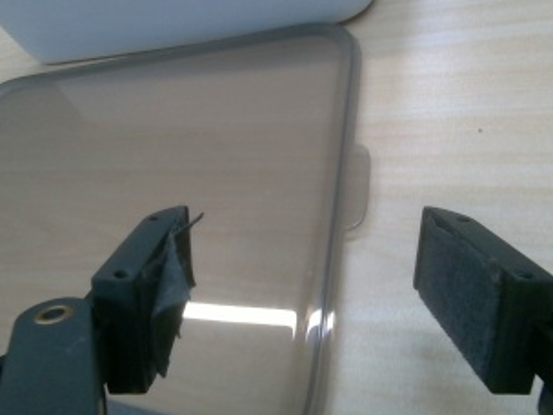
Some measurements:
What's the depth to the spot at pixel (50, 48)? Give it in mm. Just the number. 309
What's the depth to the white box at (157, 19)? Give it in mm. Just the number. 269
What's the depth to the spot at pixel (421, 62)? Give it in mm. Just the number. 205
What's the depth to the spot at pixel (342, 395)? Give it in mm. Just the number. 130
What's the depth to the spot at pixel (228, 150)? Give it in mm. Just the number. 209
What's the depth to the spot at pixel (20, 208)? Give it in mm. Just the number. 232
